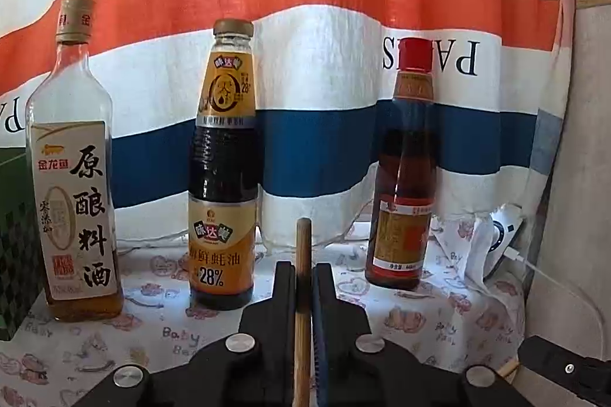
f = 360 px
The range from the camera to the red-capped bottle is thirty-four centimetres.
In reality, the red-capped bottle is six centimetres wide.
